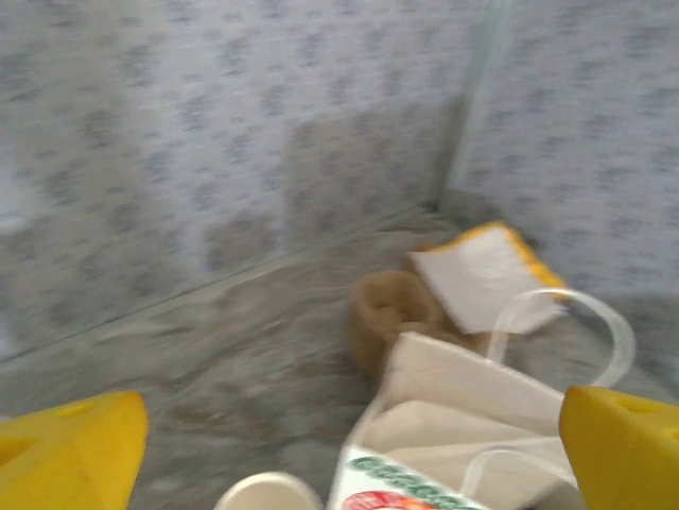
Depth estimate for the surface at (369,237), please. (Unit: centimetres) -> about 86.1 cm
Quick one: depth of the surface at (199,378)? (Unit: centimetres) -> about 58.2 cm
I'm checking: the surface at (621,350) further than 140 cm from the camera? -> no
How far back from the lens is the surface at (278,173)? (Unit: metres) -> about 0.683 m
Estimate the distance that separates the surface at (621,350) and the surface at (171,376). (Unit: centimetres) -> about 76.7 cm
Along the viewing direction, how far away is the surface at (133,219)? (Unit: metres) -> about 0.574 m
